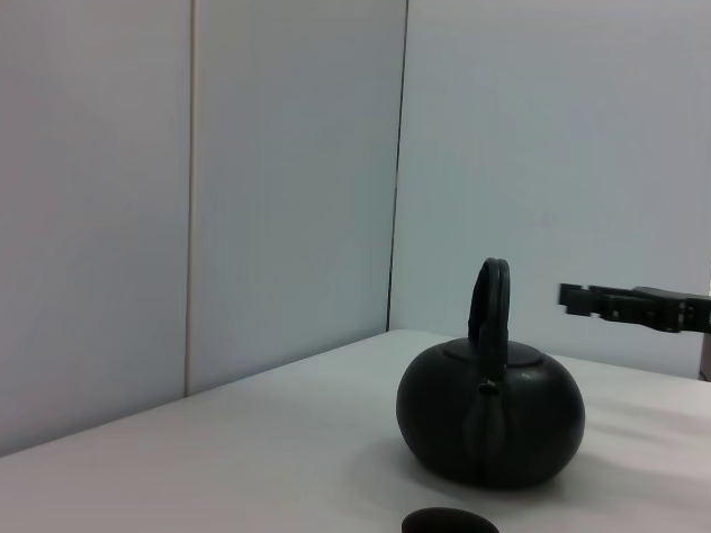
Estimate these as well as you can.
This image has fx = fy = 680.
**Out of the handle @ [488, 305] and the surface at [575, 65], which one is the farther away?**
the surface at [575, 65]

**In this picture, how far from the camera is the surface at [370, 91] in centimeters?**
89 centimeters

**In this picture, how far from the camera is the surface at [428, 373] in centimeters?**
48 centimeters

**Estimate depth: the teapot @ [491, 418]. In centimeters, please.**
45 centimeters

